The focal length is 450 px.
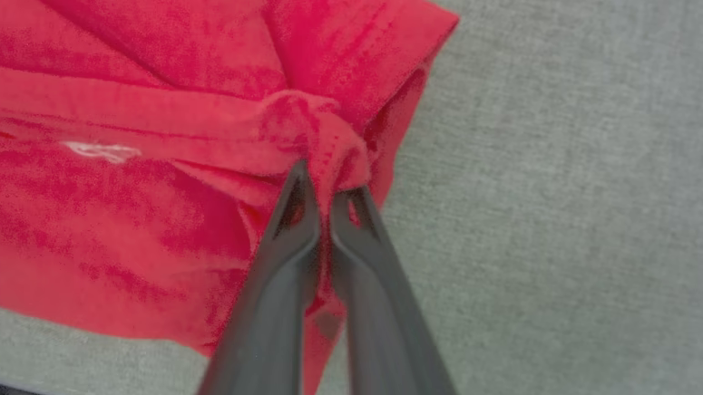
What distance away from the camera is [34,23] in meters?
0.11

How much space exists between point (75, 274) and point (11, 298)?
0.02 meters

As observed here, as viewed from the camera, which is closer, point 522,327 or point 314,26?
point 314,26

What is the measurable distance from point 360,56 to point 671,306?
0.428ft

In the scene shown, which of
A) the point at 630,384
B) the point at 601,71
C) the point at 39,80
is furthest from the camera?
the point at 630,384

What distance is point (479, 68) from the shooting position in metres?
0.13

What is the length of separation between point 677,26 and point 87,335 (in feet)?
0.68

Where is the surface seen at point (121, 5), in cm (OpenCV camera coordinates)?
(-6.1, -5.0, 10.8)

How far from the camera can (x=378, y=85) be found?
0.12 metres

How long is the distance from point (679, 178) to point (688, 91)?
0.03 metres

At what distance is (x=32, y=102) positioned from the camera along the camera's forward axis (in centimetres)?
10.5

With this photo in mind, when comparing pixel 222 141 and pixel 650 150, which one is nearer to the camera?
pixel 222 141

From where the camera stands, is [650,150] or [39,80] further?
[650,150]

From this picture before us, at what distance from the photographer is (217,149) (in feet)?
0.36

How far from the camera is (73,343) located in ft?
0.46

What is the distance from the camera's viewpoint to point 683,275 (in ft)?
0.50

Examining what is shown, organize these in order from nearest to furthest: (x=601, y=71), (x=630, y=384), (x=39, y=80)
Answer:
(x=39, y=80)
(x=601, y=71)
(x=630, y=384)

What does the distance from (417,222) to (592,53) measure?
0.239 feet

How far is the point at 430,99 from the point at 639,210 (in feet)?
0.25

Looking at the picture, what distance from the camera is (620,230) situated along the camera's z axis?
0.15 m

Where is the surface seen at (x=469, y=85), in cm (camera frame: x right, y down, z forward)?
(3.5, -3.3, 13.1)

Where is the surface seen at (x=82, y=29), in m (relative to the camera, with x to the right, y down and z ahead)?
(-0.072, -0.045, 0.109)

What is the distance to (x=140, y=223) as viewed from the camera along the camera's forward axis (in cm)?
12.1
